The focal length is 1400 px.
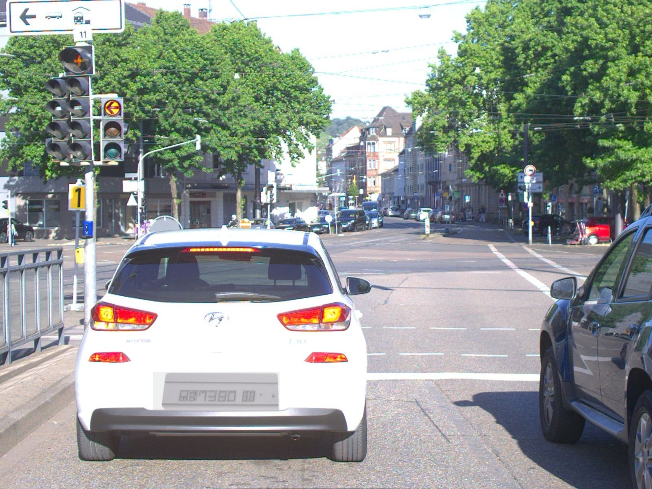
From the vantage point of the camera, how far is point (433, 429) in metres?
10.4

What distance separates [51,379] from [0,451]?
3.45 meters

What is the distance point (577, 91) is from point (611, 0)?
8029mm

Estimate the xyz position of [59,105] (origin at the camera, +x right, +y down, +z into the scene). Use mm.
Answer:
(-15128, -7816, 79069)

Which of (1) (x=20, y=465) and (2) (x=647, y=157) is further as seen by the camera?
(2) (x=647, y=157)

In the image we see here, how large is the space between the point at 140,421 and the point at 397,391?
4847 mm

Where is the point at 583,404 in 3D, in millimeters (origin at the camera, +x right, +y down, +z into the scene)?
(1690, 1042, 9177)

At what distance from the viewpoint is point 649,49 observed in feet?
221

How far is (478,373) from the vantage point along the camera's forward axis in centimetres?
1405

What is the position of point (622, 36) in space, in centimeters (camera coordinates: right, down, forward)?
(1371, -954, 6462)

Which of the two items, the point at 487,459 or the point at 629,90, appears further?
the point at 629,90

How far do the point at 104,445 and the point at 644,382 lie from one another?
10.5 feet

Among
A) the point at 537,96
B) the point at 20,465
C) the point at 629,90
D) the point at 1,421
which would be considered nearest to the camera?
the point at 20,465

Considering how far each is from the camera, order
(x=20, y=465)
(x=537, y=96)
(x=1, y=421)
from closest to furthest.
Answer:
(x=20, y=465)
(x=1, y=421)
(x=537, y=96)

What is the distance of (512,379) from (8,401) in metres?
5.22

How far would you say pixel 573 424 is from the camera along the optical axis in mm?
9386

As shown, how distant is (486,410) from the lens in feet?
37.1

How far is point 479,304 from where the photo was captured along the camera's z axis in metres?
25.9

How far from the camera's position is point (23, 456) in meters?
9.04

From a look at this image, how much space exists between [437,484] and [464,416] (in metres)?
2.80

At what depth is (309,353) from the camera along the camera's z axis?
26.6 ft

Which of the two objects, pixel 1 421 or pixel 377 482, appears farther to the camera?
pixel 1 421

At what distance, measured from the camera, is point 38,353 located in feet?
45.9
